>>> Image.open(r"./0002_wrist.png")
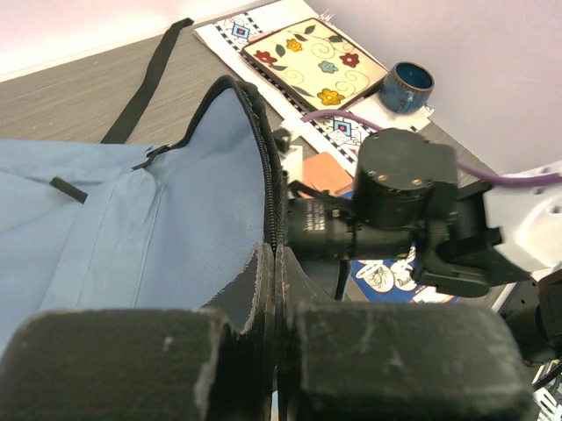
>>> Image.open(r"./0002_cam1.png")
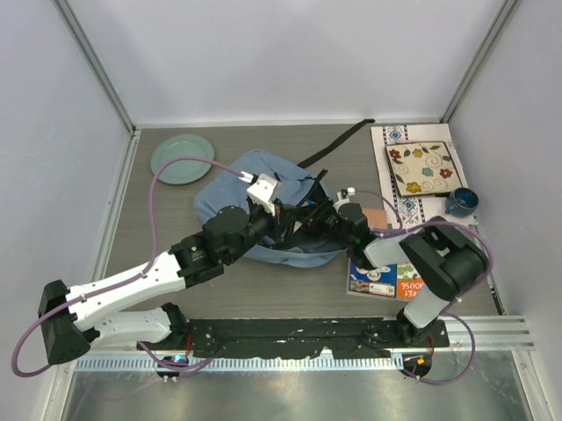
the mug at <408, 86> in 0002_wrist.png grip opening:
8.5 cm
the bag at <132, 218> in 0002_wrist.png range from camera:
38.7 cm
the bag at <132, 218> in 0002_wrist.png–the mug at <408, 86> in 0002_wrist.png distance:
48.7 cm
